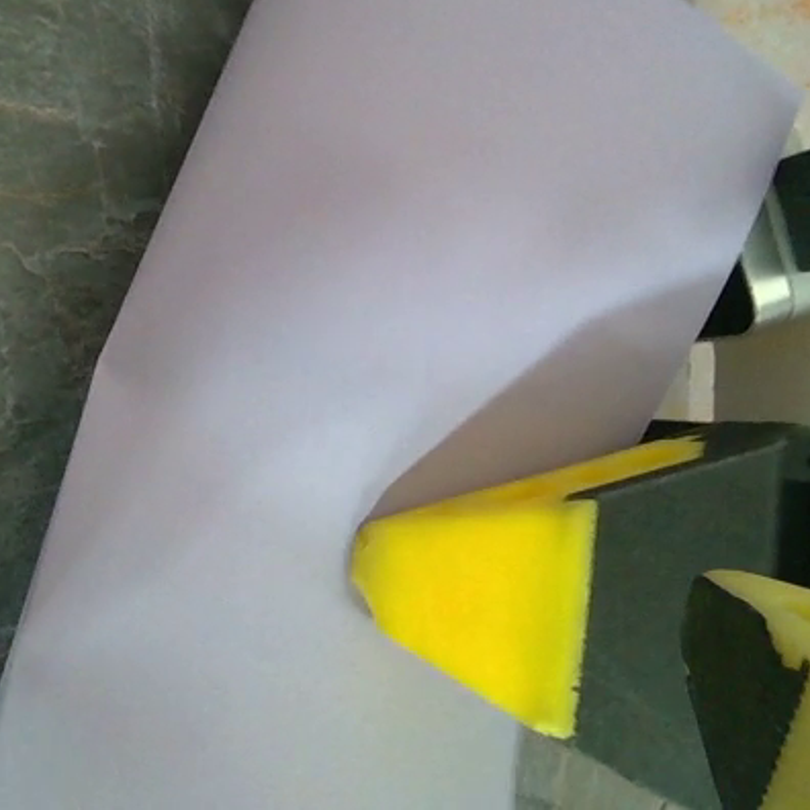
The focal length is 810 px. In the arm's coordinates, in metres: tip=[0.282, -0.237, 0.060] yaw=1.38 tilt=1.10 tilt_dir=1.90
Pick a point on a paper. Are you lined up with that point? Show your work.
Paper: at (397, 103)
Going straight down, the gripper lands at: (92, 570)
Error right in the picture ≈ 0.036 m
Error up in the picture ≈ 0.070 m
Picture right, in the arm's axes = (cos(yaw), sin(yaw)) = (cos(1.38), sin(1.38)) = (0.190, 0.982)
Picture up, in the arm's axes = (-sin(yaw), cos(yaw)) = (-0.982, 0.190)
Move = error right × picture right + error up × picture up = 0.036 × (0.190, 0.982) + 0.070 × (-0.982, 0.190) = (-0.062, 0.049) m
Goal = tip + move = (0.282, -0.237) + (-0.062, 0.049) = (0.220, -0.188) m
Distance to move = √((-0.062)² + 0.049²) = 0.079 m
Lined up (within 0.02 m)? 0.079 ≥ 0.02, so no
